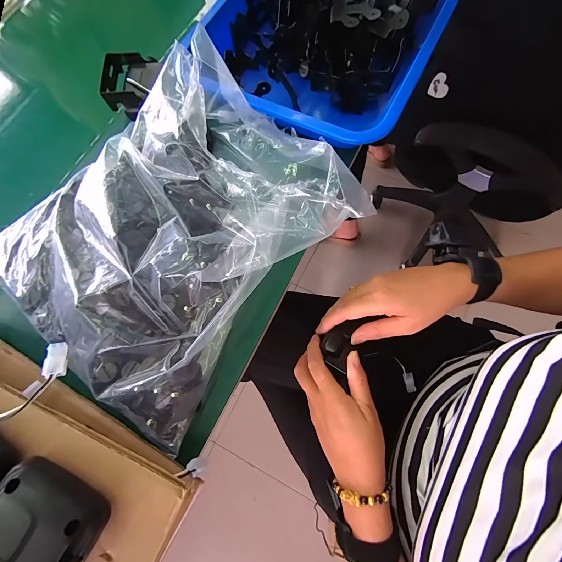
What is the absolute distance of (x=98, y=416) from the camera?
0.261 metres

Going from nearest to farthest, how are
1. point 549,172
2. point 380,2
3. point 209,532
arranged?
point 380,2, point 549,172, point 209,532

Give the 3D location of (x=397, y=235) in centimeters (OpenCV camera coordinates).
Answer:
(46.3, -17.7, 111.3)

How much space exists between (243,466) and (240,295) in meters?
0.878

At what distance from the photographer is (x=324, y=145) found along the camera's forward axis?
0.291m

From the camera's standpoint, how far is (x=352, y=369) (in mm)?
302

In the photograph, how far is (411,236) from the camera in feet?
3.659

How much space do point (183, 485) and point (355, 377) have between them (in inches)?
7.16

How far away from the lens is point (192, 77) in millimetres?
276

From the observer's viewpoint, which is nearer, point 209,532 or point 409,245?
point 209,532

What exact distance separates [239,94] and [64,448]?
34.7 cm

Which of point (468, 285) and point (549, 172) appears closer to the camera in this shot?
point (468, 285)

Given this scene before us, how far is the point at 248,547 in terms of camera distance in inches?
33.93

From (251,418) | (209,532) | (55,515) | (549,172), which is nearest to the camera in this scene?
(55,515)

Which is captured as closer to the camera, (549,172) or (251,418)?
(549,172)

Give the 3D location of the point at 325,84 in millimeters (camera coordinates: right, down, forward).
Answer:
(55, -237, 342)

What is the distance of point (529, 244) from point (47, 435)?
4.876ft

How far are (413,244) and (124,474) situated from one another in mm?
1137

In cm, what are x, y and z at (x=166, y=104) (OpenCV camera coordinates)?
(-10.8, -16.8, 27.6)

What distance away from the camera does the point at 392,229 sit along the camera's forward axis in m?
1.117

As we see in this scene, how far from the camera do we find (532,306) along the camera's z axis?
13.23 inches

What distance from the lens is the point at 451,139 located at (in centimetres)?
52.7

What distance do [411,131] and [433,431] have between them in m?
0.629
